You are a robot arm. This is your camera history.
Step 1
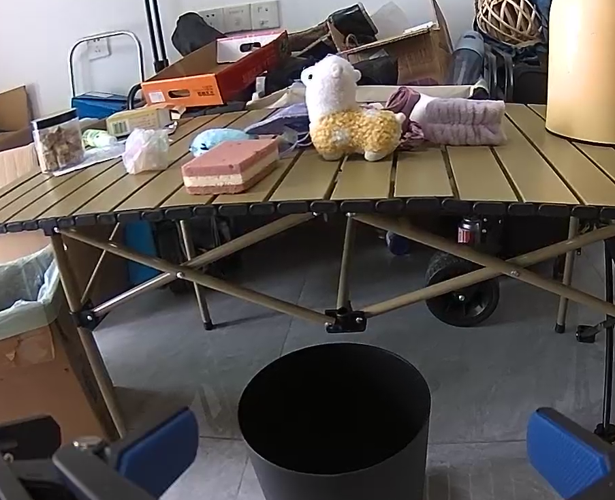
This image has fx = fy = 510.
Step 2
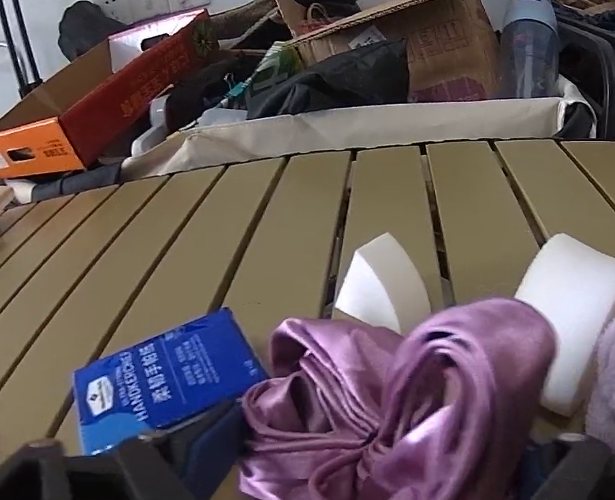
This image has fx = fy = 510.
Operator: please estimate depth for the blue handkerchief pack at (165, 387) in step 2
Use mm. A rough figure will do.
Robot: 177
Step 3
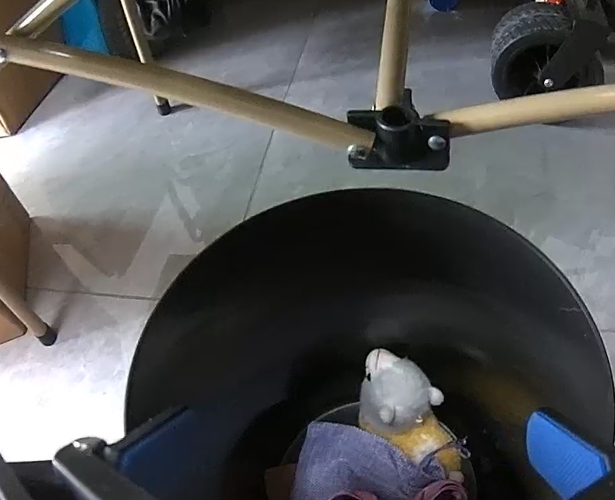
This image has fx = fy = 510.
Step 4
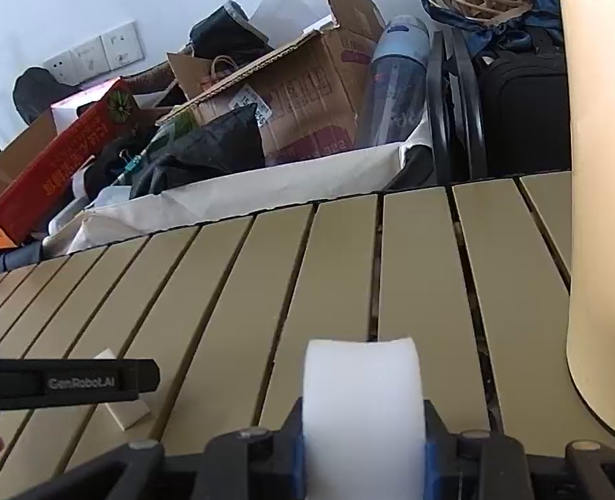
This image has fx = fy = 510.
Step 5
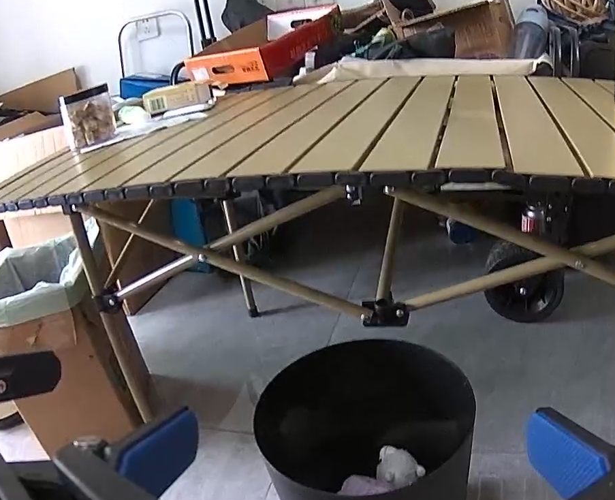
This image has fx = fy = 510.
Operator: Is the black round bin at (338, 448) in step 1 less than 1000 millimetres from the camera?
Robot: Yes
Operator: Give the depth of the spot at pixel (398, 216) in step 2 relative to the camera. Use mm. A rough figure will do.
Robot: 320
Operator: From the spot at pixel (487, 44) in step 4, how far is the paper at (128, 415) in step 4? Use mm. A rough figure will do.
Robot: 709
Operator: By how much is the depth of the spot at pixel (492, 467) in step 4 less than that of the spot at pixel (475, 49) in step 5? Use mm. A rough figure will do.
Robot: 869
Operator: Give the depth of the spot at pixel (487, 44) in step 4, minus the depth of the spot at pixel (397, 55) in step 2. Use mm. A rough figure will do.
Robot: 228
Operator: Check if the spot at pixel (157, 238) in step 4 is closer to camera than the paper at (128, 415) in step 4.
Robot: No
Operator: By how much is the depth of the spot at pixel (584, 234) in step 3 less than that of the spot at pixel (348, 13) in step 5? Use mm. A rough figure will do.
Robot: 710
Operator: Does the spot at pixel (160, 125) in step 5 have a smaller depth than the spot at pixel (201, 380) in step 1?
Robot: Yes
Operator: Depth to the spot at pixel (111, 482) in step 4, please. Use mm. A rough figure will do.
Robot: 80
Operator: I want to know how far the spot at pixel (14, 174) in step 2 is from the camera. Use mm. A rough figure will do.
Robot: 609
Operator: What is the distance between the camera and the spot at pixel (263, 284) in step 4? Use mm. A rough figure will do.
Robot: 369
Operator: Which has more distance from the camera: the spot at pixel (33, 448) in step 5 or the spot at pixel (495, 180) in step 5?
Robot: spot at pixel (33, 448) in step 5
